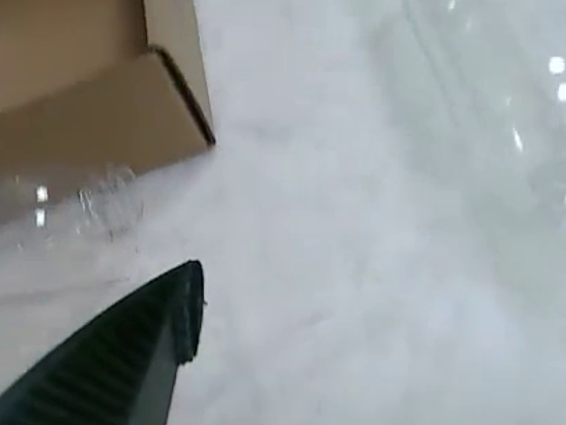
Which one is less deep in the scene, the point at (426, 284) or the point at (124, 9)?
point at (426, 284)

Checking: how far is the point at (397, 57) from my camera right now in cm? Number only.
24.3

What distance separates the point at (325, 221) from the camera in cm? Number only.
21.7

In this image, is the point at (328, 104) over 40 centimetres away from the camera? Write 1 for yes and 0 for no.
0

